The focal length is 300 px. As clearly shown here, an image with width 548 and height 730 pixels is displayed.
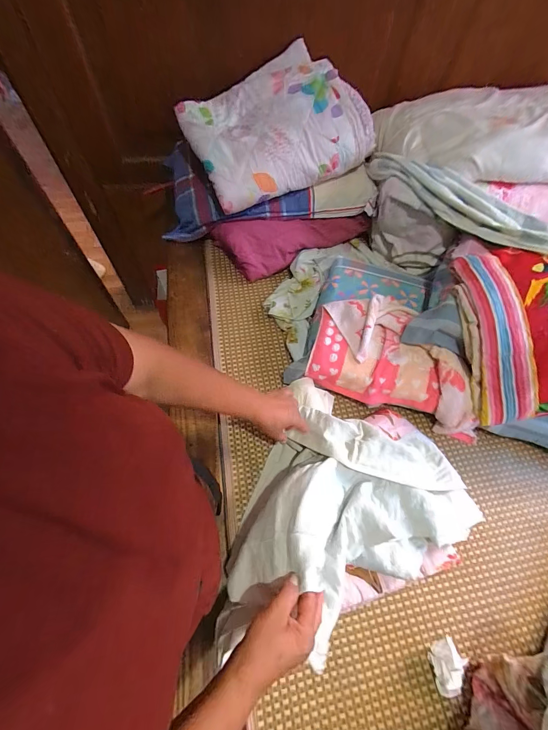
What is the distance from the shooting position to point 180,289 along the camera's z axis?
32.73 inches

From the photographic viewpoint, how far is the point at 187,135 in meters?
0.813

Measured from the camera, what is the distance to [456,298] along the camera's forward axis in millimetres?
624

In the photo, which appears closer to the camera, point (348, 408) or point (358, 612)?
point (358, 612)

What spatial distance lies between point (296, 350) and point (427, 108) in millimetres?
737

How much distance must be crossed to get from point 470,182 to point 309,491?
0.792m

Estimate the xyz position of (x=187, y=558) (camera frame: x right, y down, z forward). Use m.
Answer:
(-0.075, 0.168, 0.259)

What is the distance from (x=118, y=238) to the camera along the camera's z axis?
118.7 centimetres

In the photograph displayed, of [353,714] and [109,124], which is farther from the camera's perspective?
[109,124]

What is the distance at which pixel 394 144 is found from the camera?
2.687 feet

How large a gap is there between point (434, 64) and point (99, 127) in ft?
3.698

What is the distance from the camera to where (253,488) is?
622 mm

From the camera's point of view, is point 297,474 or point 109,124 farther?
point 109,124

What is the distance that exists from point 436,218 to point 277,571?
0.834 m

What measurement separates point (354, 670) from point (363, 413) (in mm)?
454

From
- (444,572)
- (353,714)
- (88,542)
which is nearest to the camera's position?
(88,542)

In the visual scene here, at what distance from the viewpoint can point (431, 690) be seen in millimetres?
488

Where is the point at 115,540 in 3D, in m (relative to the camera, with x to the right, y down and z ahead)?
(-0.103, 0.114, 0.193)

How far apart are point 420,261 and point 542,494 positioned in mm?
623

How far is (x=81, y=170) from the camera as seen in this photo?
1.019m

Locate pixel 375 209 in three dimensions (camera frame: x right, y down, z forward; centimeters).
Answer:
(29.7, -45.6, 87.4)

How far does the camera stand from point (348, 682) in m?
0.490

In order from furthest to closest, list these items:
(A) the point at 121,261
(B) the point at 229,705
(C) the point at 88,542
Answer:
(A) the point at 121,261 → (B) the point at 229,705 → (C) the point at 88,542
